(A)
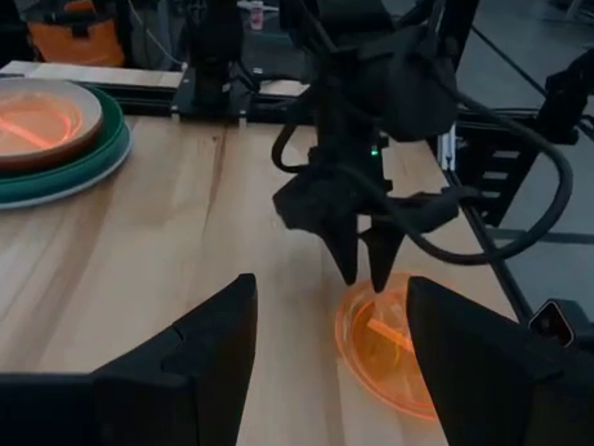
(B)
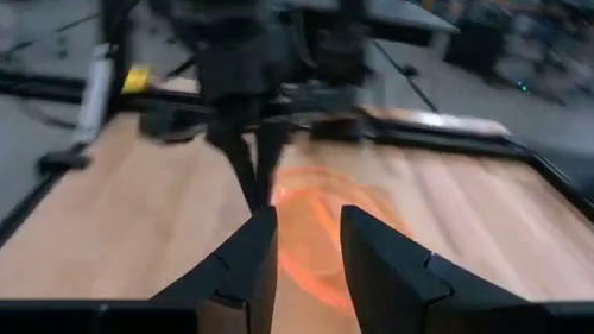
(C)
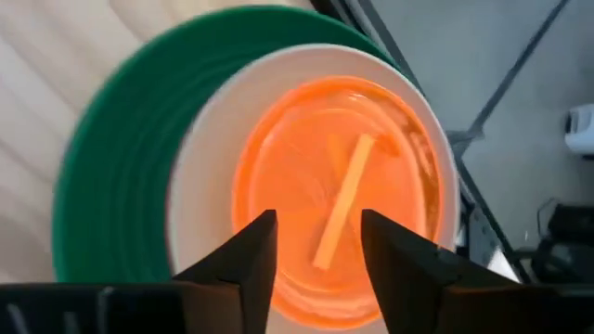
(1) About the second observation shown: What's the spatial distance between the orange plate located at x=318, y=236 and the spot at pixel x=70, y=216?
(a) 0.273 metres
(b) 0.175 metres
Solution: (a) 0.273 metres
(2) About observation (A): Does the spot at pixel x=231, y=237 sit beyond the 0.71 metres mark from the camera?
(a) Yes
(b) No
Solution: (b) No
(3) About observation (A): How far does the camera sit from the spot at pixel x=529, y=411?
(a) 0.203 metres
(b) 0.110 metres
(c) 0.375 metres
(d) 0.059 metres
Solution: (d) 0.059 metres
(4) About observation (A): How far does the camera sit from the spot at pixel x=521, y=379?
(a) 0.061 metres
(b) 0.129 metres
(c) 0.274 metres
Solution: (a) 0.061 metres
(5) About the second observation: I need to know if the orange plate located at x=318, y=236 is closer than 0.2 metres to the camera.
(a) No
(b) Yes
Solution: (a) No
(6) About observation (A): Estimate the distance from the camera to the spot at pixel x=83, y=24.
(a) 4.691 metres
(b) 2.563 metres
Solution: (b) 2.563 metres
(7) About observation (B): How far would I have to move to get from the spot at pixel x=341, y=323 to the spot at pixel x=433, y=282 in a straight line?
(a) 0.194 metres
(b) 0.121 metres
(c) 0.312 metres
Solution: (c) 0.312 metres
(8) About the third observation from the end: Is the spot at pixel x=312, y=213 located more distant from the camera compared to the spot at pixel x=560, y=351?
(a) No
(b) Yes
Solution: (b) Yes
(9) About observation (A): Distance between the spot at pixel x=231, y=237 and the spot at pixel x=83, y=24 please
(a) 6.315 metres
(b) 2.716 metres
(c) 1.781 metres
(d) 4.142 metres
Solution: (b) 2.716 metres
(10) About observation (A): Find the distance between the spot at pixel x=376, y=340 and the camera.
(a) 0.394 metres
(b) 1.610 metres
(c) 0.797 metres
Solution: (a) 0.394 metres
